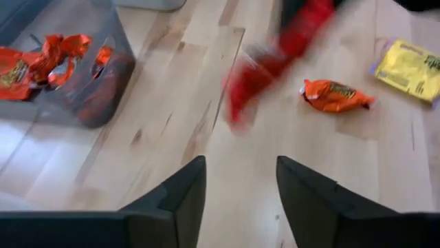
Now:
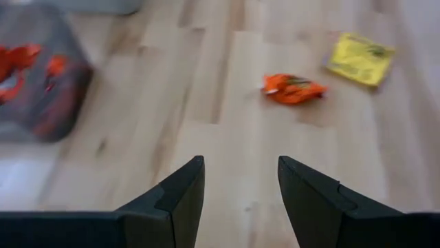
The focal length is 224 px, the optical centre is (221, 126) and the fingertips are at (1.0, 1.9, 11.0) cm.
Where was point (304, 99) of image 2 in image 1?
[347, 108]
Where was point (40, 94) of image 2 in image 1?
[87, 81]
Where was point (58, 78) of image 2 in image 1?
[104, 67]
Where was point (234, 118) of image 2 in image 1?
[270, 122]
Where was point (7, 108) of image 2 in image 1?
[56, 93]
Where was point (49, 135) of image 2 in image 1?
[91, 120]
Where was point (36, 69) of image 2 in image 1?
[86, 57]
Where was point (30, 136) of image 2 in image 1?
[74, 120]
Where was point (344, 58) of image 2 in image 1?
[394, 68]
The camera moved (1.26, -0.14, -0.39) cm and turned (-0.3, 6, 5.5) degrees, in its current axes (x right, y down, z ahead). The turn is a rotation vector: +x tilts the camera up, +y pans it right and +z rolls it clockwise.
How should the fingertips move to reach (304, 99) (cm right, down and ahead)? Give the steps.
Match in image 1: (347, 108)
Lens distortion: small
With the camera's turn undone = (347, 108) rotated by (0.3, -6, -5.5) degrees = (316, 97)
Shift in x = 316 - 304 = 12 px
Pixels from centre = 316 - 221 = 95 px
Depth = (focal length * move right - pixels from centre * move ahead) / shift = (224 * 1.26 - 95 * (-0.39)) / 12 = (282.24 - (-37.05)) / 12 = 319.29 / 12 = 26.6 cm
Right of the camera = (x - centre x) * depth / focal length = (304 - 221) * 26.6 / 224 = 9.9 cm
Down from the camera = (y - centre y) * depth / focal length = (99 - 126) * 26.6 / 224 = -3.2 cm
From the fingertips = (right, down, depth) - fingertips = (9.9, -3.2, 26.6) - (1.0, 1.9, 11.0) = (8.9, -5.1, 15.6) cm
Between the fingers? no
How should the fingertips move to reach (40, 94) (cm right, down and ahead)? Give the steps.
Match in image 1: (87, 81)
Lens distortion: small
With the camera's turn undone = (87, 81) rotated by (0.3, -6, -5.5) degrees = (49, 92)
Shift in x = 49 - 40 = 9 px, too small to triangulate
Depth by eye ≈ 21.0 cm
Right of the camera ≈ -17.3 cm
Down from the camera ≈ -3.1 cm
From the fingertips = (right, down, depth) - fingertips = (-17.3, -3.1, 21.0) - (1.0, 1.9, 11.0) = (-18.3, -5.0, 10.0) cm
Between the fingers? no
